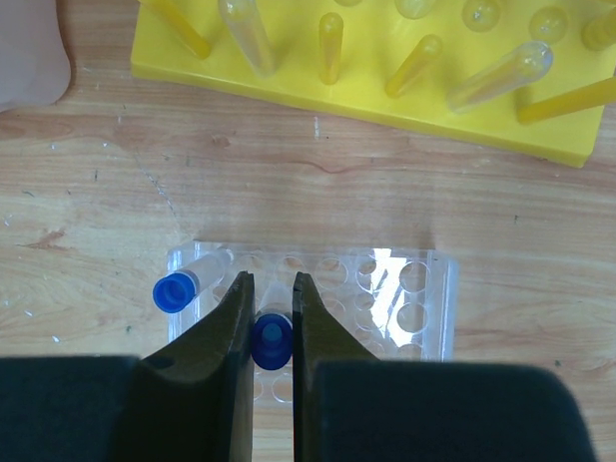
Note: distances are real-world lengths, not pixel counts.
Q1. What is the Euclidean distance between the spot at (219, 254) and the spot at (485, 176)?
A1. 14 cm

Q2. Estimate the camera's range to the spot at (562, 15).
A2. 20 cm

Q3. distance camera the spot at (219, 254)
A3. 22 cm

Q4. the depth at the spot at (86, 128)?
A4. 23 cm

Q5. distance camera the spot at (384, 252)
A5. 23 cm

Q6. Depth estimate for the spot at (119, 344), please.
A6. 24 cm

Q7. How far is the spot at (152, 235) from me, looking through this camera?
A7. 23 cm

